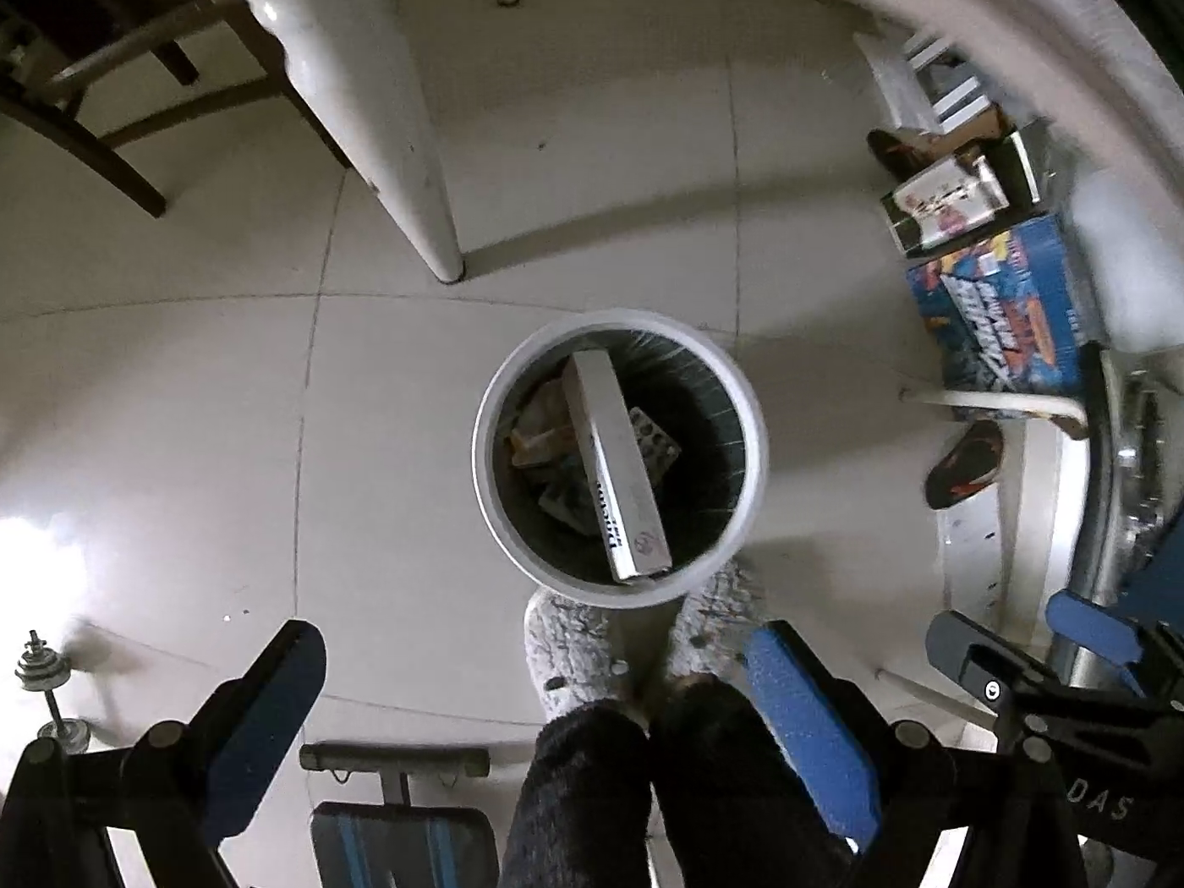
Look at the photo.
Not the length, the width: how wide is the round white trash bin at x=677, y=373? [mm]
Around 244 mm, I'd say.
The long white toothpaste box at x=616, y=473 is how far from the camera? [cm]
Roughly 41.9 cm from the viewpoint.
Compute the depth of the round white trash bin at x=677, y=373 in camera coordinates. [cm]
I'd estimate 45.6 cm.
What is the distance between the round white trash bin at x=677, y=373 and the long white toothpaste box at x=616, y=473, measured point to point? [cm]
It comes to 11.7 cm.
